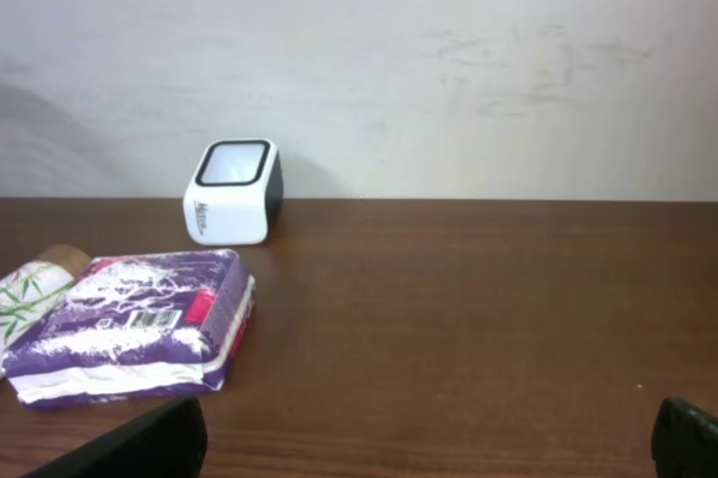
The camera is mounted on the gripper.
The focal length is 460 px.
> I need to line up with the purple pack. How far sideways?
left by 191 mm
> Give the along-axis distance from the fingertip plane to the purple pack.
175 mm
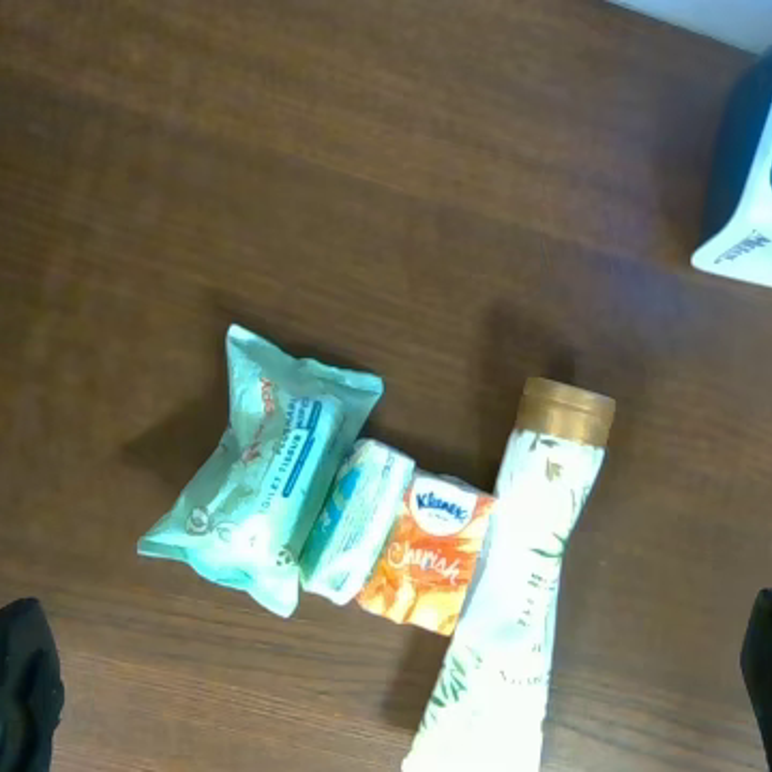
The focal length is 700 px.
> I need to line up with the mint wipes pack at (x=234, y=528). How far sideways?
left by 78 mm
> Give the along-axis distance from the fingertip plane to the orange Kleenex pack at (x=414, y=590).
195 mm
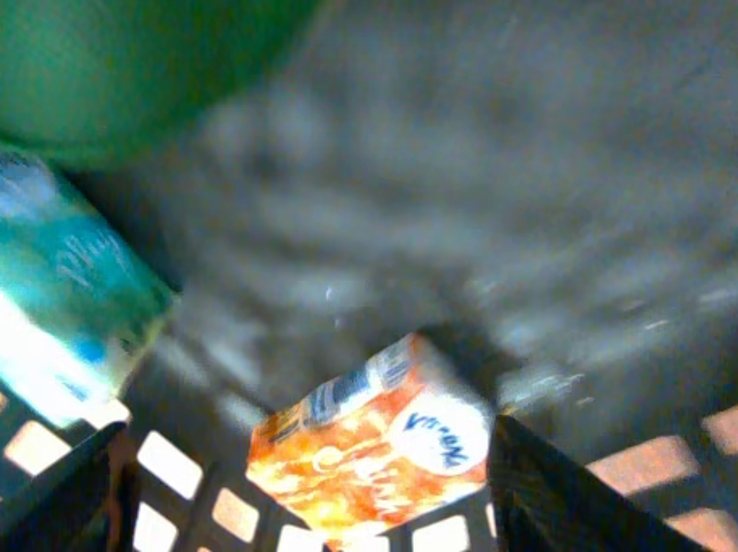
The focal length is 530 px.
> I need to line up with the orange packet. How far sideways?
right by 17 mm
> Give the along-axis distance from the fingertip plane to the orange packet.
47 mm
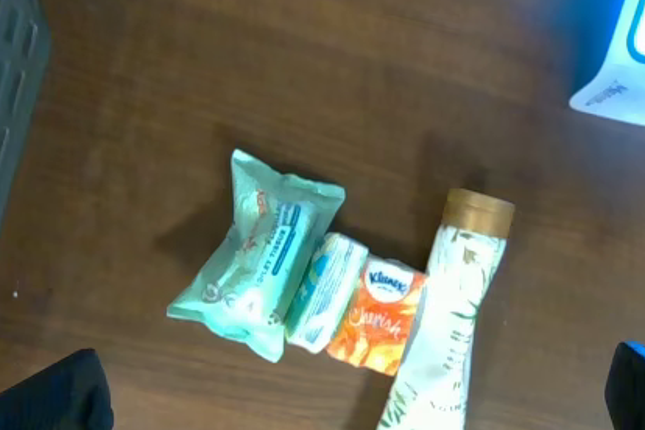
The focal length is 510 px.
> I need to line up with the orange Kleenex pack at (x=376, y=327). How far sideways?
right by 10 mm
> Give the along-axis distance from the fingertip plane to the orange Kleenex pack at (x=376, y=327).
201 mm
